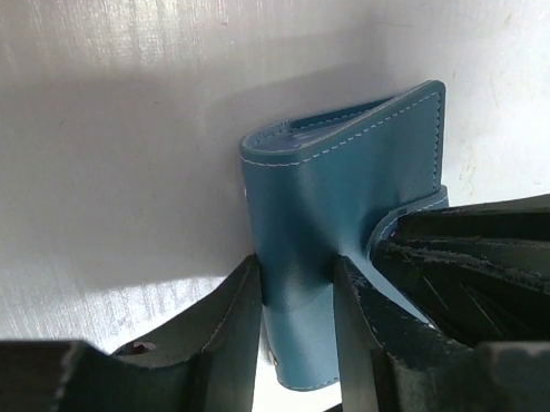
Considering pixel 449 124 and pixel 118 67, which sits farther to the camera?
pixel 449 124

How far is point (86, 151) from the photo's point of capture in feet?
0.372

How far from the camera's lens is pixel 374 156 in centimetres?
13.7

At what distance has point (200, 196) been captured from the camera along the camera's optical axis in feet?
0.435

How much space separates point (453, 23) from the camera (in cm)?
14.7

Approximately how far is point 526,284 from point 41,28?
0.121m

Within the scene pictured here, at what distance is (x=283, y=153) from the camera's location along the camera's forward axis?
0.121 meters

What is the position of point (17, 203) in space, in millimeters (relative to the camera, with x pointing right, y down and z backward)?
(-65, -1, -111)

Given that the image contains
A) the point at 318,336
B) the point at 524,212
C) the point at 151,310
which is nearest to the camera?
the point at 524,212

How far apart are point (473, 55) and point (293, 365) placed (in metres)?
0.136

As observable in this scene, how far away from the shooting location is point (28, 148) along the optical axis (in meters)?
0.108

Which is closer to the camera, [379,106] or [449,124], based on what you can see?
[379,106]

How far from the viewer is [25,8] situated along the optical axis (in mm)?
96

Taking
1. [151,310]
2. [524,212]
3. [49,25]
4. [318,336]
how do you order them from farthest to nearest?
[318,336] → [151,310] → [524,212] → [49,25]

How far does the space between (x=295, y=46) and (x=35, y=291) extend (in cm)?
10.1

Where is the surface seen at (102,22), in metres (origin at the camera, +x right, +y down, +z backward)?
(-0.040, -0.043, -0.103)

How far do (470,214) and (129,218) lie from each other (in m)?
0.104

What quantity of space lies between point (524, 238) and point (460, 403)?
106 mm

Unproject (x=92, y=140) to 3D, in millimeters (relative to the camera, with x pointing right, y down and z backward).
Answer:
(-47, -17, -113)

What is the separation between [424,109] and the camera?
14.2 centimetres

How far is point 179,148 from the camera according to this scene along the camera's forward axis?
0.124 metres

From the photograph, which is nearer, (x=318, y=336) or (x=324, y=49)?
(x=324, y=49)

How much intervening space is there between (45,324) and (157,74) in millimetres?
79
